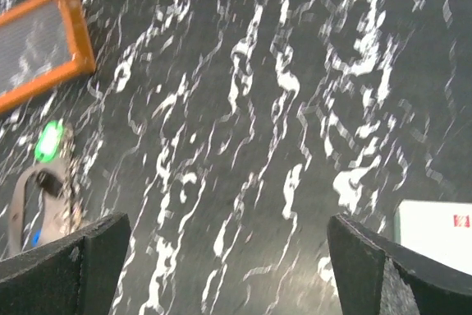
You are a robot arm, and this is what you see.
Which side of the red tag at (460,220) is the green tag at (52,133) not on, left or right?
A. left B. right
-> B. right
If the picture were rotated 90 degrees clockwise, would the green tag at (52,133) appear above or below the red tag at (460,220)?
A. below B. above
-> B. above
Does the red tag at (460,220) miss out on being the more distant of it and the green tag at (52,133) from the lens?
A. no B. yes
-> B. yes
